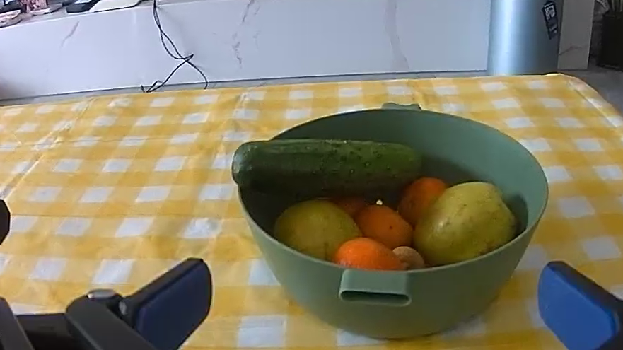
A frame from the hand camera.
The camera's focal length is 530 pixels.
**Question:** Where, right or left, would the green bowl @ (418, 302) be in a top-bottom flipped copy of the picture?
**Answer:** Right

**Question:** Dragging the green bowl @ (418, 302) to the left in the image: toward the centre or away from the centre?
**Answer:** Toward the centre

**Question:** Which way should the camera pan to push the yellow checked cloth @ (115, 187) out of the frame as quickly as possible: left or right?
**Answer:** Right

